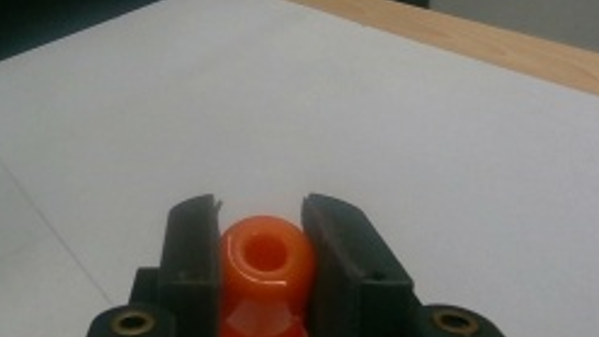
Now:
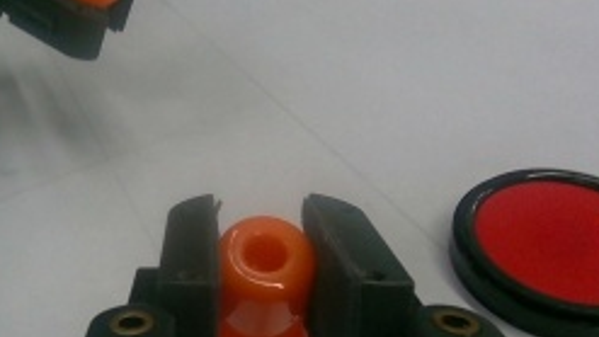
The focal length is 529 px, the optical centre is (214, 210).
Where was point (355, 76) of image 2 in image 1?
[138, 201]
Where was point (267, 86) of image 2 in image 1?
[53, 219]
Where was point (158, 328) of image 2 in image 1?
on the gripper
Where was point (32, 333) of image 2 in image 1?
out of view
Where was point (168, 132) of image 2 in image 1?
out of view
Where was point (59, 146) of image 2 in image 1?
out of view
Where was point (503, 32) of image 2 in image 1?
[278, 142]
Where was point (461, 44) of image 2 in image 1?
[241, 158]
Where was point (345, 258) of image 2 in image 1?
on the gripper
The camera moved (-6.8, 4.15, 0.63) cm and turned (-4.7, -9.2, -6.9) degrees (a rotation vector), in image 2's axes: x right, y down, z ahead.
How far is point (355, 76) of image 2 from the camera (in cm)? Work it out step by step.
Match in image 1: (138, 201)
Lens distortion: small
Corrected for the turn = (138, 201) rotated by (4.7, 9.2, 6.9) degrees = (227, 154)
Disparity in x = 227 - 355 = -128 px
Pixels from centre = 227 - 214 = 13 px
Depth = (focal length * move right - pixels from centre * move ahead) / disparity = (529 * (-6.8) - 13 * 0.63) / (-128) = (-3597.2 - 8.19) / (-128) = -3605.39 / (-128) = 28.2 cm
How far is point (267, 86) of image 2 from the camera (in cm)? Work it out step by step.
Match in image 1: (53, 219)
Lens distortion: small
Corrected for the turn = (53, 219) rotated by (4.7, 9.2, 6.9) degrees = (144, 162)
Disparity in x = 144 - 267 = -123 px
Pixels from centre = 144 - 214 = -70 px
Depth = (focal length * move right - pixels from centre * move ahead) / disparity = (529 * (-6.8) - (-70) * 0.63) / (-123) = (-3597.2 - (-44.1)) / (-123) = -3553.1 / (-123) = 28.9 cm
